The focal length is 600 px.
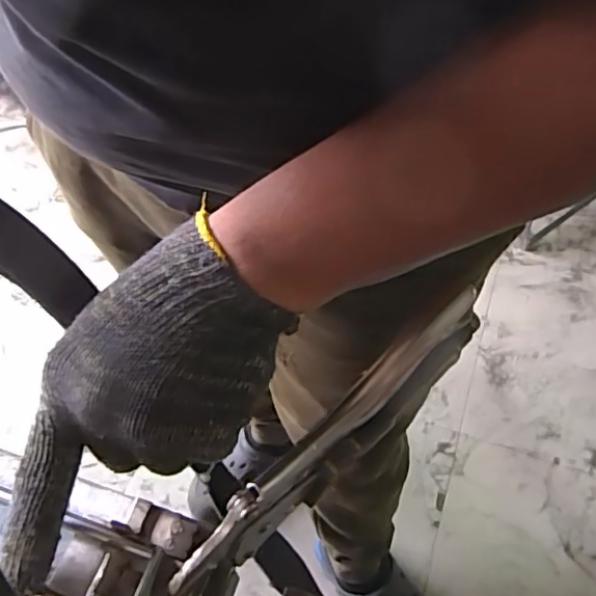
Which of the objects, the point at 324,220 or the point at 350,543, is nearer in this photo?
the point at 324,220

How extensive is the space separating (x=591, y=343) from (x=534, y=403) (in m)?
0.223

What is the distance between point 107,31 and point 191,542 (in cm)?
24.5

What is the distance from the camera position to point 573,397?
1.299m

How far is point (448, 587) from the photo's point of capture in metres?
1.052

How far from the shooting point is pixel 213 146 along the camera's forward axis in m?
0.312

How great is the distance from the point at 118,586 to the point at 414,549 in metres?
0.924

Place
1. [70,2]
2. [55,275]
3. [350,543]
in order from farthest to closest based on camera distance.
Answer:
[350,543] → [55,275] → [70,2]

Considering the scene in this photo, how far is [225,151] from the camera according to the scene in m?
0.314

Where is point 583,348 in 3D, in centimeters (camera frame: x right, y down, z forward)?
(63.5, 11.6, 137.2)

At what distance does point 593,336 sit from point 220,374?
1.319 meters

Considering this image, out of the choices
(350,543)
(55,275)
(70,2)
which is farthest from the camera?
(350,543)

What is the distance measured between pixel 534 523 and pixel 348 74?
1.099 m

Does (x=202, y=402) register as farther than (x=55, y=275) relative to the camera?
No

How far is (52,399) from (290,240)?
0.130m

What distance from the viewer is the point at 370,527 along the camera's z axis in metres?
0.927

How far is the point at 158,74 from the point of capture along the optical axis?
286 millimetres

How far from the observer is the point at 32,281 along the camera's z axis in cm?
32.1

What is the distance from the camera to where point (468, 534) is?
44.27 inches

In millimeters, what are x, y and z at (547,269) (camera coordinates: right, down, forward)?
(604, -66, 1492)

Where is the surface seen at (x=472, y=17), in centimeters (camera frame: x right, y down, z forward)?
(7.5, -12.0, 26.6)

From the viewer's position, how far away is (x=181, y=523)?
11.74 inches
